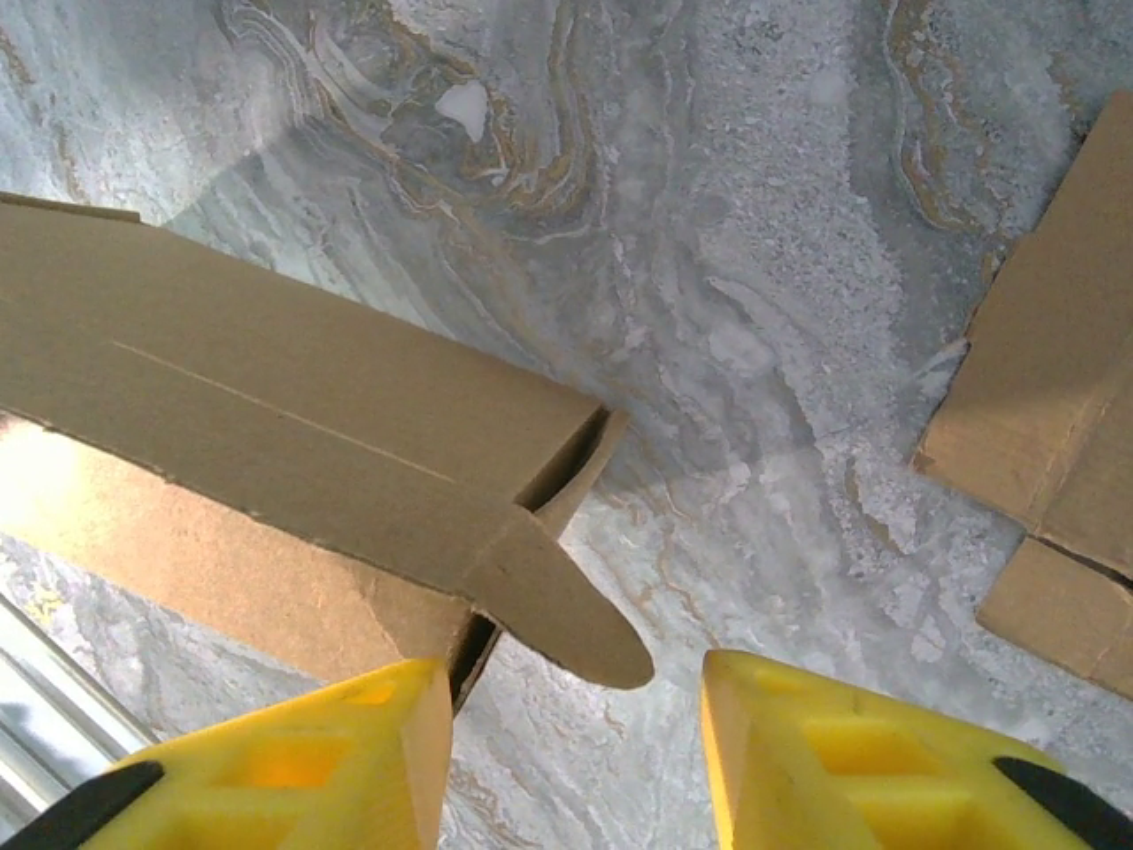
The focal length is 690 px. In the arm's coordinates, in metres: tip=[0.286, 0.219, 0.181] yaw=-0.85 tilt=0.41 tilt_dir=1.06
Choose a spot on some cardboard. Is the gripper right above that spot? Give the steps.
Cardboard: at (1029, 434)
Going straight down, the gripper lands at: (638, 496)
Offset right in the image ≈ 0.130 m
Offset up in the image ≈ 0.022 m
Image right, in the arm's axes = (cos(yaw), sin(yaw)) = (cos(-0.85), sin(-0.85)) = (0.660, -0.751)
Image up, in the arm's axes = (-sin(yaw), cos(yaw)) = (0.751, 0.660)
Move = offset right · image right + offset up · image up = 0.130 · (0.660, -0.751) + 0.022 · (0.751, 0.660) = (0.102, -0.083) m
New position = tip + move = (0.286, 0.219) + (0.102, -0.083) = (0.388, 0.136) m
Length of the move = √(0.102² + (-0.083)²) = 0.132 m
Lined up (within 0.02 m)? 0.132 ≥ 0.02, so no
